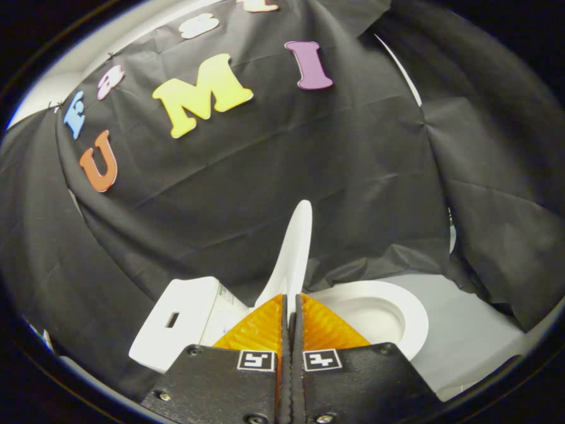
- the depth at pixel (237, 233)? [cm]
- 98.1 cm or so.
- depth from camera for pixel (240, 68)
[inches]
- The camera is 24.0 in from pixel (240, 68).
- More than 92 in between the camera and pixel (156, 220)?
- No
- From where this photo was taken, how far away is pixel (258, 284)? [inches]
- 45.0 in from the camera.
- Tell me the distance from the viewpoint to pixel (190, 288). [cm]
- About 47.5 cm from the camera.
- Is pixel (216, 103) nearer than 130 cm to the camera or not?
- Yes
